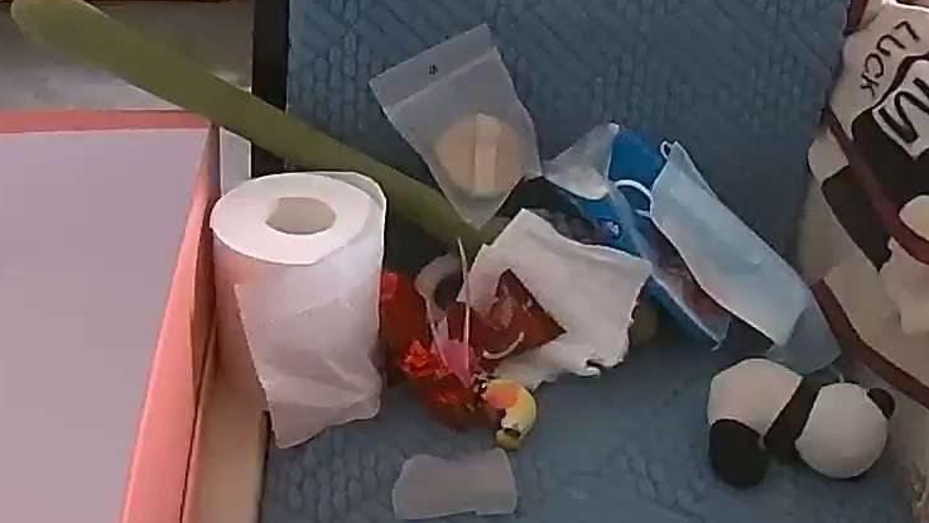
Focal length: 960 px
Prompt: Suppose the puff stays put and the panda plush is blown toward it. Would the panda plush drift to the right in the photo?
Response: no

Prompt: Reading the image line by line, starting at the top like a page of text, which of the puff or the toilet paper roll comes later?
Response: the toilet paper roll

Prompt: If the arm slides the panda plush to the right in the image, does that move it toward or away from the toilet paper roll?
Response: away from

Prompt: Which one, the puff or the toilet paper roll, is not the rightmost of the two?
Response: the toilet paper roll

